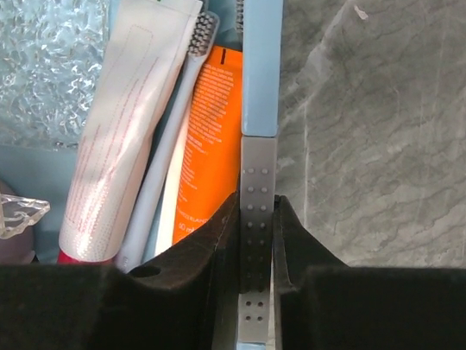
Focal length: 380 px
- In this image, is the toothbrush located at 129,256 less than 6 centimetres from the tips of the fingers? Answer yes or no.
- No.
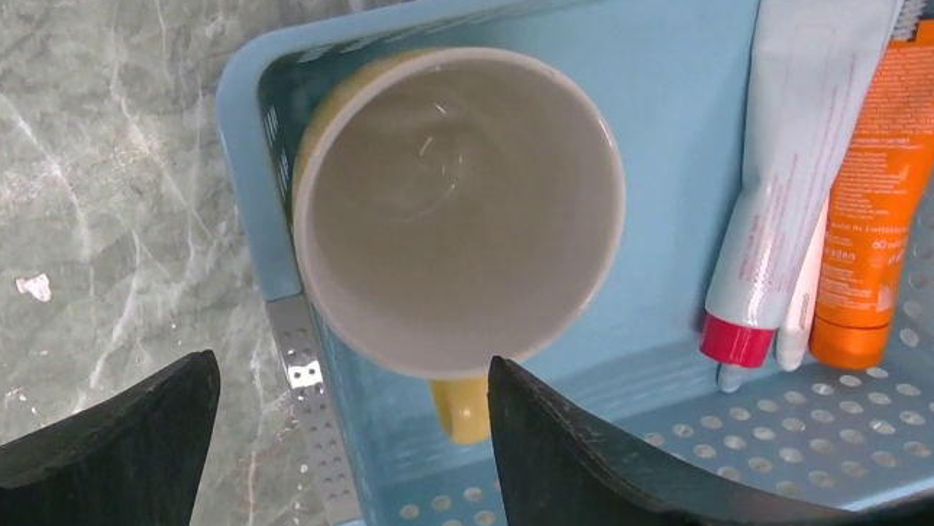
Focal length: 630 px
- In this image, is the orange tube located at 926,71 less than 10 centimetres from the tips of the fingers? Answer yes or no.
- No.
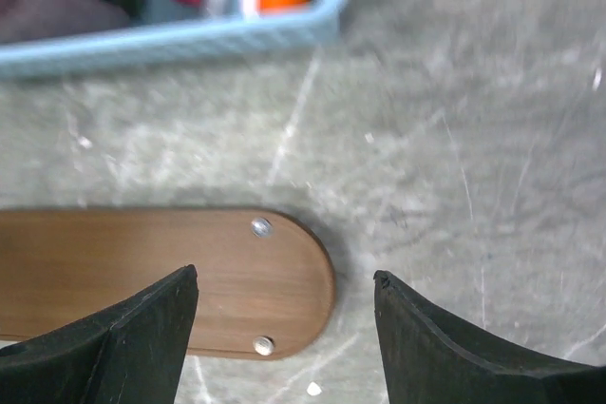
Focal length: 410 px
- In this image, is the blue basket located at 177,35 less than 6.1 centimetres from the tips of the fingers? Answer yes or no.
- No.
